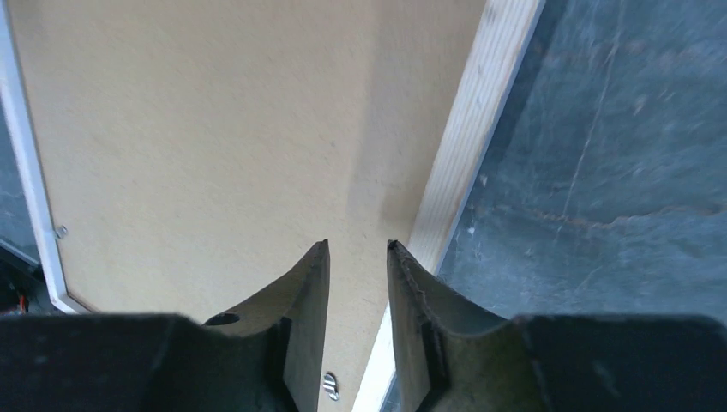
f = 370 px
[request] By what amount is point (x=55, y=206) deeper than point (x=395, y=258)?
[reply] 19.5 centimeters
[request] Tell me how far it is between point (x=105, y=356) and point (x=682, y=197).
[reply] 16.4 centimeters
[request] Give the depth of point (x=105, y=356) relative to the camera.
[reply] 3.1 centimeters
